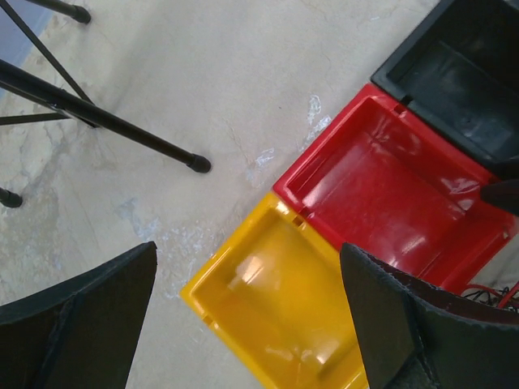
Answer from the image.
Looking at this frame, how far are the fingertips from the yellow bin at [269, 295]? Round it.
Approx. 0.20 meters
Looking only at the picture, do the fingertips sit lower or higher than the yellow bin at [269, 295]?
Higher
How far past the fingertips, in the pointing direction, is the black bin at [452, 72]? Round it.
Approx. 0.23 meters
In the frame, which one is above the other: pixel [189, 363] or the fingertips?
The fingertips
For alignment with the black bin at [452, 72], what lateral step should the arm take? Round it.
Right 0.20 meters
